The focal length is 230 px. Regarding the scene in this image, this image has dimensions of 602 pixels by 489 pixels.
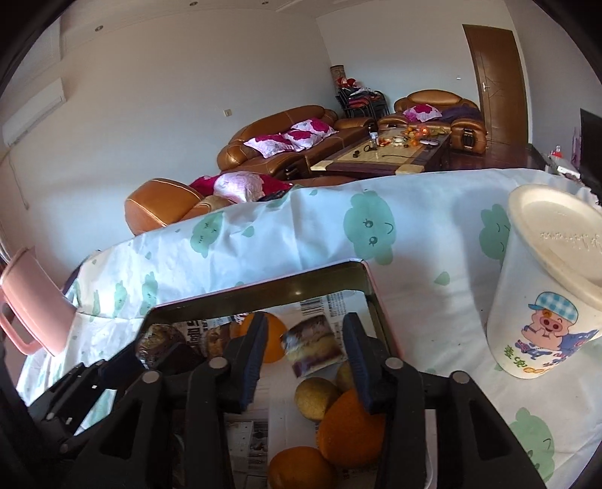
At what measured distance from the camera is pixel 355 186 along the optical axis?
0.207 meters

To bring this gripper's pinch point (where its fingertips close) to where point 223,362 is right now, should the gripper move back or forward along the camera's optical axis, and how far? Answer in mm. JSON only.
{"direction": "back", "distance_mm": 53}

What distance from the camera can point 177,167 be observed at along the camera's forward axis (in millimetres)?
2081

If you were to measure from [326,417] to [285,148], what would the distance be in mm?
2395

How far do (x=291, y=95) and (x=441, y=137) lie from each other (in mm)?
2364

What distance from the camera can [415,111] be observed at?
2466 millimetres

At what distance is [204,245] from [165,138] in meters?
2.470

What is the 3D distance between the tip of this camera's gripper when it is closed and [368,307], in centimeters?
6.6

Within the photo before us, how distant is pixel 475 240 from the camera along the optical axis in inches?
6.04

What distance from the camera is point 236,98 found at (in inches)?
90.48

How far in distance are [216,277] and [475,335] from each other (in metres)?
0.244

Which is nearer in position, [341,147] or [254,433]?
[254,433]

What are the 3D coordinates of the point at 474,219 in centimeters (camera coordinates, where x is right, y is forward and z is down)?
(14.7, 15.8, -3.5)

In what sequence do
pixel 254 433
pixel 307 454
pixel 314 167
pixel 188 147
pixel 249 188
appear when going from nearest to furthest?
pixel 307 454 < pixel 254 433 < pixel 249 188 < pixel 314 167 < pixel 188 147

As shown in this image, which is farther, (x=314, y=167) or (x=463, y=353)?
(x=314, y=167)

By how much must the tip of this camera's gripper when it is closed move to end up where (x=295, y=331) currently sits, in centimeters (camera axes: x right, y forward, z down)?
(-0.6, 0.4, 0.7)

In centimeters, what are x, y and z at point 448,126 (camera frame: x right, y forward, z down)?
(181.8, 212.4, -166.6)

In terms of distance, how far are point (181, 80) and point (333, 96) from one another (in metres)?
2.737

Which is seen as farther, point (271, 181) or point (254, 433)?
point (271, 181)

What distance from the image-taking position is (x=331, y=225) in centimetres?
20.2

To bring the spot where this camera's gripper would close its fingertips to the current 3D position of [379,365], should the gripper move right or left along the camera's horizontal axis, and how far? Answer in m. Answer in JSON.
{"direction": "right", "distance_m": 0.026}

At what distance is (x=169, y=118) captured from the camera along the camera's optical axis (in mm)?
1825

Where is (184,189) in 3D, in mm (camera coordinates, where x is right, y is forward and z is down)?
(-655, 1108, -381)

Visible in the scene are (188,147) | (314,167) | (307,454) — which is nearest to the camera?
(307,454)

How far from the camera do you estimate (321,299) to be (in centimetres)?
18.5

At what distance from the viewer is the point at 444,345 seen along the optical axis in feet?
0.432
